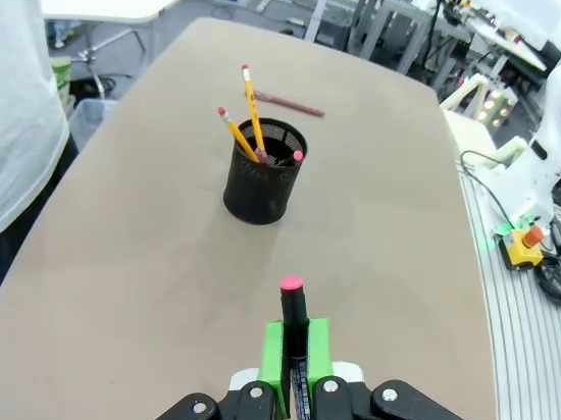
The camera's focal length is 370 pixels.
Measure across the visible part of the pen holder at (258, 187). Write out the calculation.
Real size ≈ 12.7 cm
Edge pixels: (242, 220), (281, 122)
Apparent size = √((281 − 242)² + (220 − 122)²) = 105 px
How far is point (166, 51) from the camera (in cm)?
62.3
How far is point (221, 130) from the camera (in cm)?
53.0
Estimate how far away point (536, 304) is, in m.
0.71
